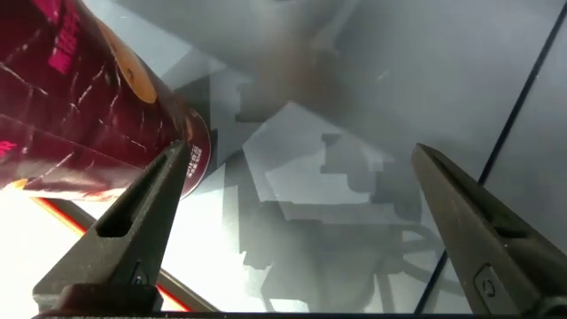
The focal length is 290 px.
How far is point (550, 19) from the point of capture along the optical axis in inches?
8.55

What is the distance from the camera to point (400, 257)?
0.172 metres

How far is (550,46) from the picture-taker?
0.213m

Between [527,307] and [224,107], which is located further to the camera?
[224,107]

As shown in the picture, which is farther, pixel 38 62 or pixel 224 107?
pixel 224 107

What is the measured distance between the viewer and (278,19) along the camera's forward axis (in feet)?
0.731

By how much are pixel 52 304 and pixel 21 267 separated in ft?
0.535

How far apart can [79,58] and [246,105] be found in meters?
0.133

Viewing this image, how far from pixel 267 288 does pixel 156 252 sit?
0.319ft

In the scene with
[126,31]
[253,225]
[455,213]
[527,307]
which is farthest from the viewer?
[126,31]

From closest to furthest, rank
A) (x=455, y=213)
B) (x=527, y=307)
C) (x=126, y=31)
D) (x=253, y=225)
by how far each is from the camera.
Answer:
(x=527, y=307)
(x=455, y=213)
(x=253, y=225)
(x=126, y=31)

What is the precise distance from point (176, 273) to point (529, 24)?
0.999 feet

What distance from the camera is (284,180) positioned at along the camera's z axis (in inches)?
7.37

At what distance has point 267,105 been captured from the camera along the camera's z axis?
0.203 m

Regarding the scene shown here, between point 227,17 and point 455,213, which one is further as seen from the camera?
point 227,17

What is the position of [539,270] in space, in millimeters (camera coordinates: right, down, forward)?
(60, 25, 66)

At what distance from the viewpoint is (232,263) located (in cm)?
17.3

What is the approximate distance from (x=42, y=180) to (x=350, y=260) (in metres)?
0.151

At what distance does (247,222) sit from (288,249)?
29 millimetres

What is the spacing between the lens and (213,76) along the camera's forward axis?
20.7cm

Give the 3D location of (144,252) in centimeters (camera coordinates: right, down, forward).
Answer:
(-3.7, 2.6, 8.0)

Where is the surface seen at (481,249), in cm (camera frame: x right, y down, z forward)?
(5.6, 2.5, 8.0)

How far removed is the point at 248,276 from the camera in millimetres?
170
